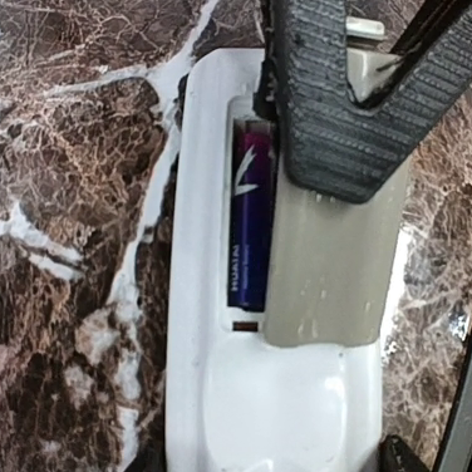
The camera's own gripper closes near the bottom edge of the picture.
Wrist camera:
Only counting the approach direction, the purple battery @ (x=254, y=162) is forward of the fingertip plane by 3.6 cm.
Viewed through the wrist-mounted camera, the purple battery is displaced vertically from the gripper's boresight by 6.1 cm up.
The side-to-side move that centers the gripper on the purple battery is 0.5 cm to the left.
